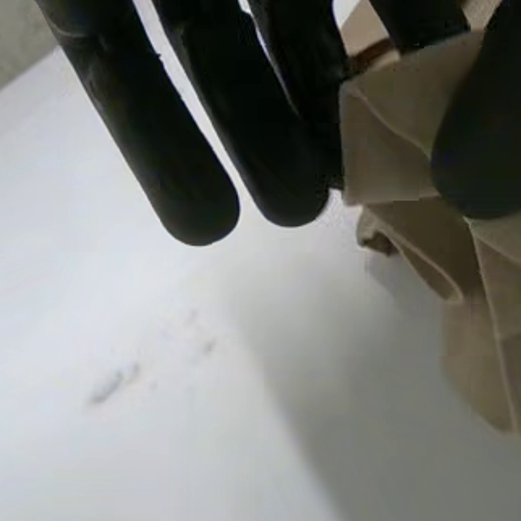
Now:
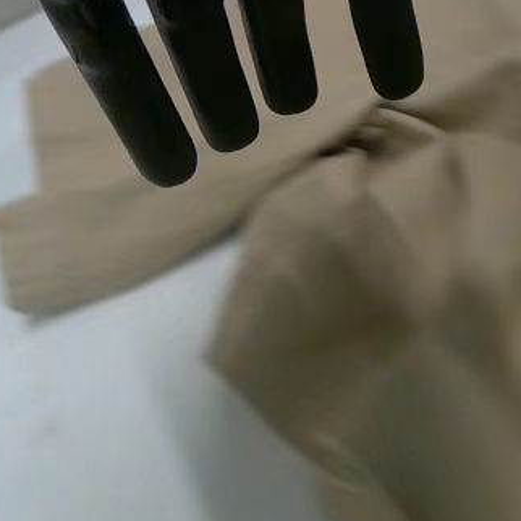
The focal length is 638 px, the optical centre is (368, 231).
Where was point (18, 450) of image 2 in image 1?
[179, 370]
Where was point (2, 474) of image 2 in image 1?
[168, 391]
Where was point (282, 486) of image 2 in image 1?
[425, 387]
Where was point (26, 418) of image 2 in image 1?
[182, 342]
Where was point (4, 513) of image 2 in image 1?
[174, 423]
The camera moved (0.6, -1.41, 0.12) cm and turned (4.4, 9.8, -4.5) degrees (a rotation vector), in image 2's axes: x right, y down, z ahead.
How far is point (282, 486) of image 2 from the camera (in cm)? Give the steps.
Same point in image 1: (425, 387)
Lens distortion: small
With the camera's turn undone = (425, 387) rotated by (-4.4, -9.8, 4.5) degrees = (301, 440)
Parallax in y = 440 - 486 = -46 px
Pixels from centre = 440 - 231 = 209 px
Depth = (focal length · move down - pixels from centre · move ahead) / parallax = (638 · (-1.41) - 209 · 0.12) / (-46) = (-899.58 - 25.08) / (-46) = -924.66 / (-46) = 20.1 cm
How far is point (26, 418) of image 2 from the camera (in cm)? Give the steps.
Same point in image 1: (182, 342)
Lens distortion: small
With the camera's turn undone = (182, 342) rotated by (-4.4, -9.8, 4.5) degrees = (41, 382)
Parallax in y = 382 - 418 = -36 px
Pixels from centre = 382 - 231 = 151 px
Depth = (focal length · move down - pixels from centre · move ahead) / parallax = (638 · (-1.41) - 151 · 0.12) / (-36) = (-899.58 - 18.12) / (-36) = -917.7 / (-36) = 25.5 cm
